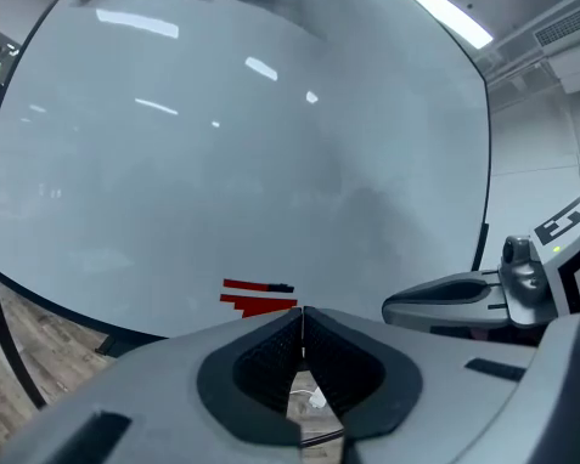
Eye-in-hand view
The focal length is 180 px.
direct distance the surface at x=217, y=105–the red markers at x=257, y=301: 25.3 centimetres
direct distance the surface at x=259, y=150–the surface at x=263, y=260: 13.7 centimetres
direct distance the surface at x=140, y=129–the surface at x=136, y=317: 23.6 centimetres
direct distance the surface at x=230, y=90–the surface at x=399, y=228: 33.3 centimetres
the red markers at x=257, y=301 camera range: 24.1 centimetres
farther of the surface at x=399, y=228 and the surface at x=140, y=129: the surface at x=399, y=228
depth to the surface at x=217, y=105: 17.7 centimetres
the surface at x=230, y=90 z-depth: 17.7 centimetres
